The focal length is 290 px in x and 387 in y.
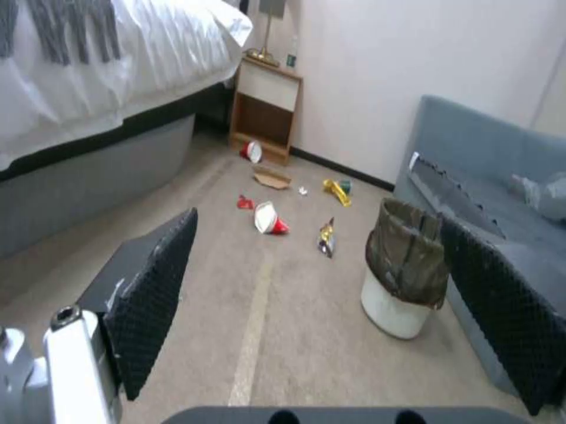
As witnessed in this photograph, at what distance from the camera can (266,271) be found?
37.45 inches

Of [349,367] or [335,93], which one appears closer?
[349,367]

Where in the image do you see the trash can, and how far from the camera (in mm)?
(402,276), 805 mm

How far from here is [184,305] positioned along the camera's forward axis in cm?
73.2

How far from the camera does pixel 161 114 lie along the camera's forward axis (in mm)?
1085

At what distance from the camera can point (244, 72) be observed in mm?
1720

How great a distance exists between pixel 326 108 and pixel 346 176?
1.312ft

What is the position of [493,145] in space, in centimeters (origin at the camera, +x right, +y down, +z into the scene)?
(131.3, -32.3, 180.4)

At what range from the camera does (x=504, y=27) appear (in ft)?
5.857

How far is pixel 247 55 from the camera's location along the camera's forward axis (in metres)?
1.714

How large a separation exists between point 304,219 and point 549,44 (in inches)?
70.64

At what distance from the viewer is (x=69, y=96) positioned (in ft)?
1.950

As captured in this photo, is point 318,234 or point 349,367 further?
point 318,234

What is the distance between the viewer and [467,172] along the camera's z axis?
1.677 m

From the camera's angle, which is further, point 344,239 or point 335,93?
point 335,93

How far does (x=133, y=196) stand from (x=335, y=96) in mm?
1443

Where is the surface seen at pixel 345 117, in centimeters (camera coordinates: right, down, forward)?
(44.1, -51.2, 205.0)

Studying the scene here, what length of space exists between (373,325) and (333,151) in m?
1.382
